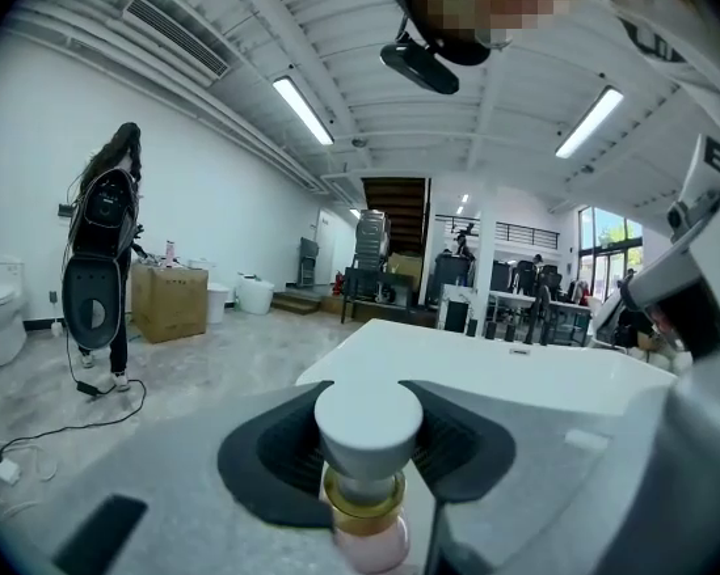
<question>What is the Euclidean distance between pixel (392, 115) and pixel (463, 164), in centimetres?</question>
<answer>~151.7 cm</answer>
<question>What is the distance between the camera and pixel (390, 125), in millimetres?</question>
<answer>~2261 mm</answer>
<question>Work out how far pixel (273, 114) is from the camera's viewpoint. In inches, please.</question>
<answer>~84.0 in</answer>
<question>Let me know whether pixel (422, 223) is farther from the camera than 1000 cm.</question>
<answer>No</answer>
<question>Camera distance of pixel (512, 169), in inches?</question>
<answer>~100.3 in</answer>
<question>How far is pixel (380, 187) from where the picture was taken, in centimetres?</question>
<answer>~386.9 cm</answer>
